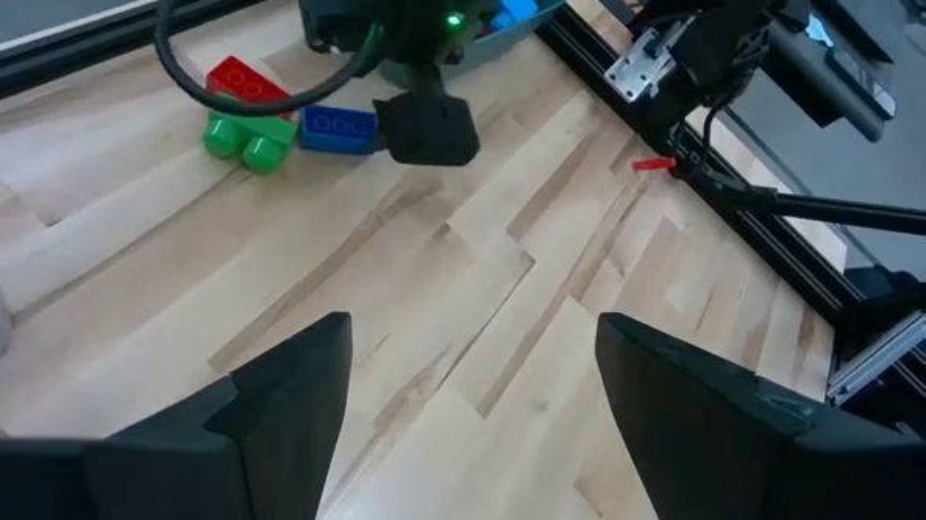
Query: Given a maximum fingertip travel of 30 cm, is the red brick seen at (247, 78) within reach of the gripper? (yes/no)
Result: No
Query: Is the gripper located right or left of the green brick seen at (247, 136) in the camera view?
Result: right
